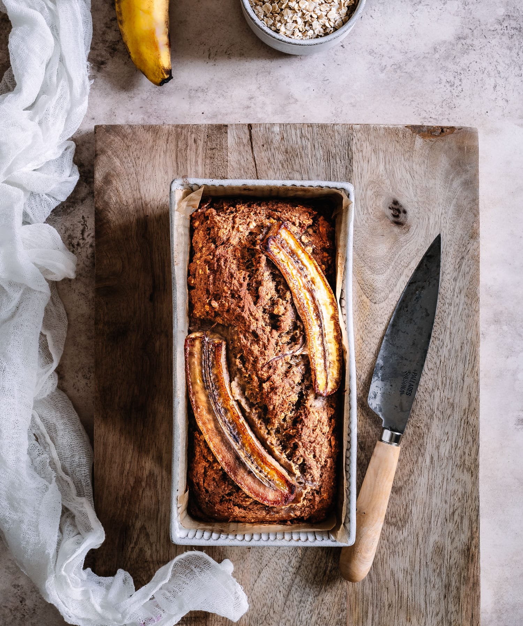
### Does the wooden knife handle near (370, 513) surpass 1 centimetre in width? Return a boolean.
True

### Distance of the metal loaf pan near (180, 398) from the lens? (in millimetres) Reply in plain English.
Looking through the camera, the metal loaf pan near (180, 398) is about 508 millimetres away.

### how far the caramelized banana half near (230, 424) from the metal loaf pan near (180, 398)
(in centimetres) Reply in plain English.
The 3D distance between the caramelized banana half near (230, 424) and the metal loaf pan near (180, 398) comes to 3.9 centimetres.

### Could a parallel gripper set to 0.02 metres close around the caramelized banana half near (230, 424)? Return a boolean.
False

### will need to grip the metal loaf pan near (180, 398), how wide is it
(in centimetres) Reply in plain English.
Side to side, the width of the metal loaf pan near (180, 398) is about 12.6 centimetres.

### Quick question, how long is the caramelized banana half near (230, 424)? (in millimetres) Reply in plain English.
Measured along its longest side, the caramelized banana half near (230, 424) is about 128 millimetres.

